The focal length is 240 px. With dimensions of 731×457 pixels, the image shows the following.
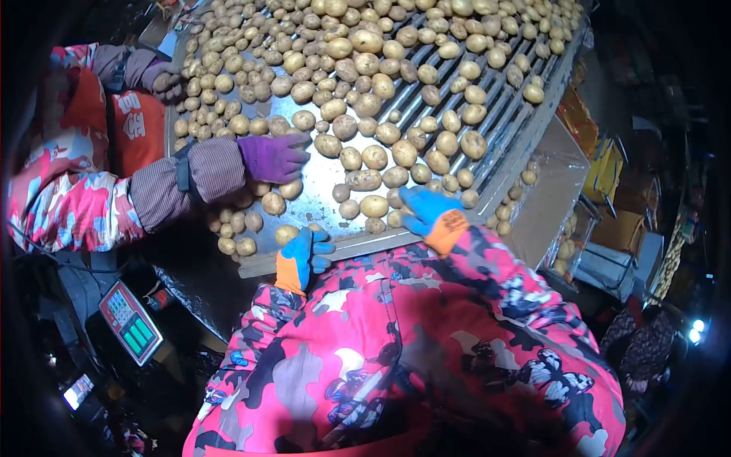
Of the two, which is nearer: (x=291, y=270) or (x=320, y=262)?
(x=291, y=270)

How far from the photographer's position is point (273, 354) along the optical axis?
179mm

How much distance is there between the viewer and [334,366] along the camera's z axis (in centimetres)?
16.0

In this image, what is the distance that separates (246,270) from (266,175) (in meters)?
0.227

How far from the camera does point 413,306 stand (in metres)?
0.200

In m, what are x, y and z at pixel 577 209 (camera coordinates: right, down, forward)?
(0.821, -0.048, 0.631)

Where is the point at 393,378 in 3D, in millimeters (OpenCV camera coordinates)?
(21, 114, 143)

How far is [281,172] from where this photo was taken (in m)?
0.416

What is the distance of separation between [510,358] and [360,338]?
0.131m

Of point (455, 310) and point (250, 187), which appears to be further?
point (250, 187)

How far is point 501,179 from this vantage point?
1.433ft

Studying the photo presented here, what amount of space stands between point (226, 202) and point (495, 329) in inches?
22.00

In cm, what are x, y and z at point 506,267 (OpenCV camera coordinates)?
(21.7, 7.0, 30.9)

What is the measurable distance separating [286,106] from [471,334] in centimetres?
52.8

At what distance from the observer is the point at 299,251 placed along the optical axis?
403 mm

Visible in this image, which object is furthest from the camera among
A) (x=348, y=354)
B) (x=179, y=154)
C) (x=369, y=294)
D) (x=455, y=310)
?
(x=179, y=154)

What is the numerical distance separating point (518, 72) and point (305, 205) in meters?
0.600

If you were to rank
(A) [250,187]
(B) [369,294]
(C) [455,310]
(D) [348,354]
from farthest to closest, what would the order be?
(A) [250,187], (B) [369,294], (C) [455,310], (D) [348,354]

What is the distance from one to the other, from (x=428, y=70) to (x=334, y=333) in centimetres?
48.5

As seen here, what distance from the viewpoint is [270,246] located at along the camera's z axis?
52.0 centimetres

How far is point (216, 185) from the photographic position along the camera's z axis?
1.076 ft

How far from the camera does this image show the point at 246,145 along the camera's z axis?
363 mm

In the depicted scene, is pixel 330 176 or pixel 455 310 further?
pixel 330 176
